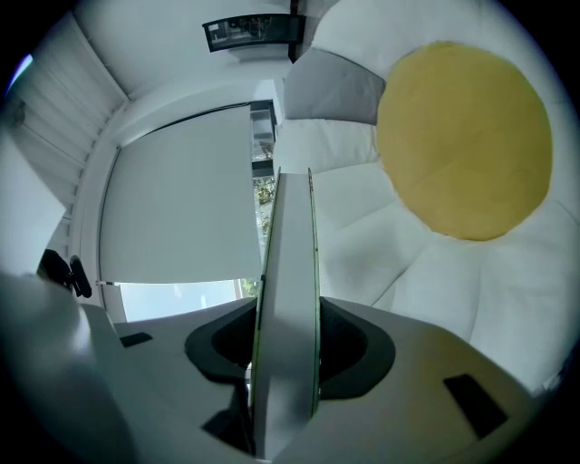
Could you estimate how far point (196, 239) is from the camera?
Close to 82.5 centimetres.

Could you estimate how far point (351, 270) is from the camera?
Close to 30.2 centimetres.

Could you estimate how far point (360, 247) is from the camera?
Close to 30.4 centimetres.

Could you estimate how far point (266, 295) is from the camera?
Close to 9.2 centimetres.

